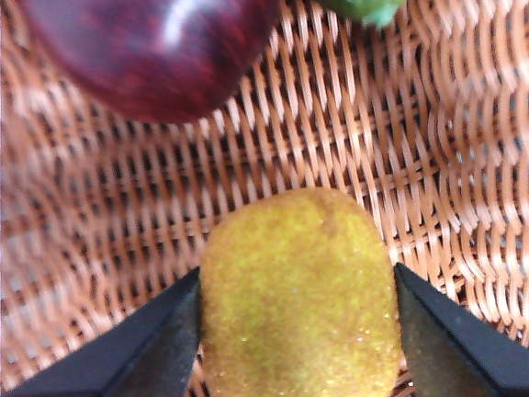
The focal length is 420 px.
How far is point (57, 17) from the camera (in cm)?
8.7
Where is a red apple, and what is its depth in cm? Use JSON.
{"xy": [158, 34], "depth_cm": 8.9}
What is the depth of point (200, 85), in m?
0.101
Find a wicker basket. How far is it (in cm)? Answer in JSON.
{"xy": [444, 117], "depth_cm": 13.9}
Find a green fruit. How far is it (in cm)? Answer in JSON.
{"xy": [300, 309], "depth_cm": 9.8}
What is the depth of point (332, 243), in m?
0.103
